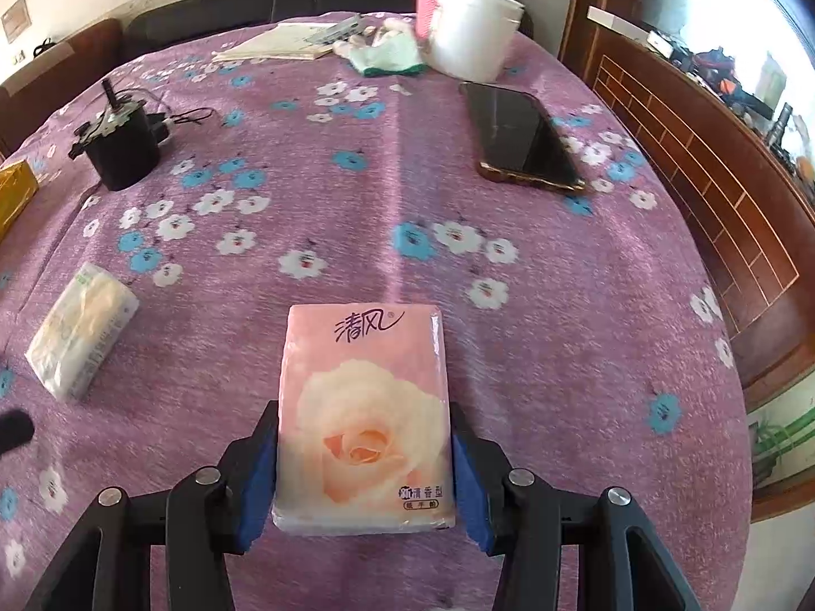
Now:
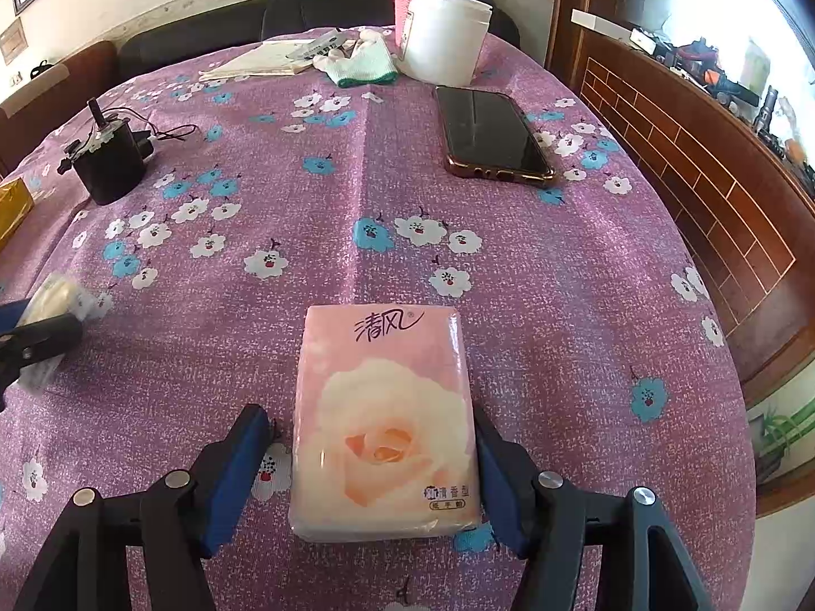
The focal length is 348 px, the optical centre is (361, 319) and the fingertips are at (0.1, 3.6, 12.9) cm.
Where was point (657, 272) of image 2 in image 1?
[678, 292]
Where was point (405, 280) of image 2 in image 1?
[447, 291]
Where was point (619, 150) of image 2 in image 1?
[645, 163]
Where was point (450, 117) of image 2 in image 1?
[481, 117]
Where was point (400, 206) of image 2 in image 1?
[438, 210]
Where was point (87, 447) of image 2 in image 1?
[111, 458]
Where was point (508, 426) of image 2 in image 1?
[538, 439]
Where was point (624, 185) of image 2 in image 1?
[649, 201]
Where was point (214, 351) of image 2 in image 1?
[252, 360]
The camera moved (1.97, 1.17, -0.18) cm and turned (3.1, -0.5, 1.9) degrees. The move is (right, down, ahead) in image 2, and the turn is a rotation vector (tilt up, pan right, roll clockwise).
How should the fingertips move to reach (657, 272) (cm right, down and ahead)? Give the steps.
Match in image 1: (678, 292)
Lens distortion: large, but it mostly cancels out here
Without the rotation = (678, 292) rotated by (-3.1, 0.5, -1.9) degrees = (682, 300)
Shift in y = 300 - 272 = 28 px
Pixels from centre = 300 - 319 = -19 px
Depth = (focal length × move down - pixels from centre × move ahead) / shift = (348 × 1.17 - (-19) × (-0.18)) / 28 = (407.16 - 3.42) / 28 = 403.74 / 28 = 14.4 cm
Right of the camera ≈ 17.0 cm
Down from the camera ≈ -2.7 cm
Offset = (right, down, depth) - fingertips = (17.0, -2.7, 14.4) - (0.1, 3.6, 12.9) = (16.9, -6.3, 1.5) cm
Between the fingers? no
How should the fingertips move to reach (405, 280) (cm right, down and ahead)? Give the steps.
Match in image 1: (447, 291)
Lens distortion: small
Without the rotation = (447, 291) rotated by (-3.1, 0.5, -1.9) degrees = (449, 307)
Shift in x = 449 - 405 = 44 px
Pixels from centre = 449 - 361 = 88 px
Depth = (focal length × move right - pixels from centre × move ahead) / shift = (348 × 1.97 - 88 × (-0.18)) / 44 = (685.56 - (-15.84)) / 44 = 701.4 / 44 = 15.9 cm
Right of the camera = (x - centre x) × depth / focal length = (405 - 361) × 15.9 / 348 = 2.0 cm
Down from the camera = (y - centre y) × depth / focal length = (280 - 319) × 15.9 / 348 = -1.8 cm
Offset = (right, down, depth) - fingertips = (2.0, -1.8, 15.9) - (0.1, 3.6, 12.9) = (1.9, -5.4, 3.0) cm
Between the fingers? no
